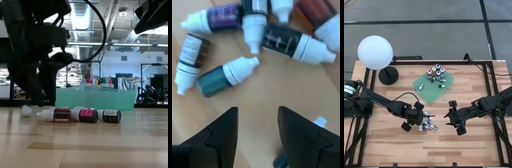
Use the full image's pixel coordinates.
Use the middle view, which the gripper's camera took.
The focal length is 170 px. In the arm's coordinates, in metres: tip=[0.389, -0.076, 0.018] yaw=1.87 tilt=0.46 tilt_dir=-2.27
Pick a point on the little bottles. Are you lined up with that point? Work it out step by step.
Little bottles: pixel (258, 27)
Where the gripper would land: (264, 111)
Error right in the image ~ -0.001 m
Error up in the image ~ 0.059 m
Image right, in the arm's axes = (cos(yaw), sin(yaw)) = (cos(1.87), sin(1.87)) = (-0.295, 0.956)
Image up, in the arm's axes = (-sin(yaw), cos(yaw)) = (-0.956, -0.295)
Move = error right * image right + error up * image up = -0.001 * (-0.295, 0.956) + 0.059 * (-0.956, -0.295) = (-0.056, -0.018) m
Goal = tip + move = (0.389, -0.076) + (-0.056, -0.018) = (0.333, -0.094) m
Distance to move = sqrt((-0.056)**2 + (-0.018)**2) = 0.059 m
Lined up (within 0.02 m)? 0.059 >= 0.02, so no
